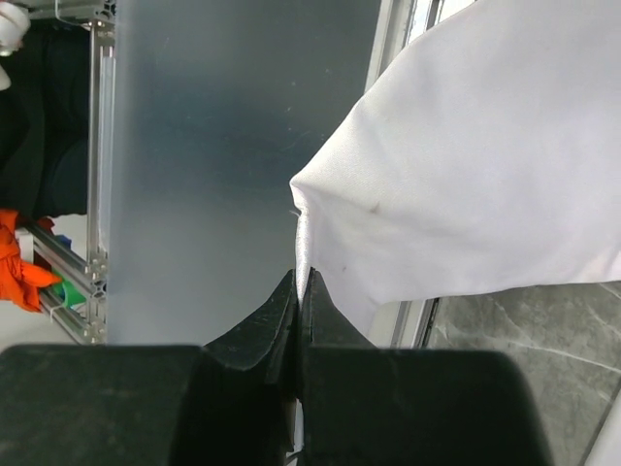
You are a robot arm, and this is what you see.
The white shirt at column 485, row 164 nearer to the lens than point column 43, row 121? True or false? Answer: true
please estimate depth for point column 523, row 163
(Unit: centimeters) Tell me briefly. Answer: The camera sees point column 523, row 163 at a depth of 21.3 centimeters.
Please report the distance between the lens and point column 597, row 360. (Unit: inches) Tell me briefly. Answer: From the lens, point column 597, row 360 is about 8.9 inches away.
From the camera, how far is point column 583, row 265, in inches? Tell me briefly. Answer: The z-distance from the camera to point column 583, row 265 is 8.7 inches.
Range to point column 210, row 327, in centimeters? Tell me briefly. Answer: The camera sees point column 210, row 327 at a depth of 45.7 centimeters.
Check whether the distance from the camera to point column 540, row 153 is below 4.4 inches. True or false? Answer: false
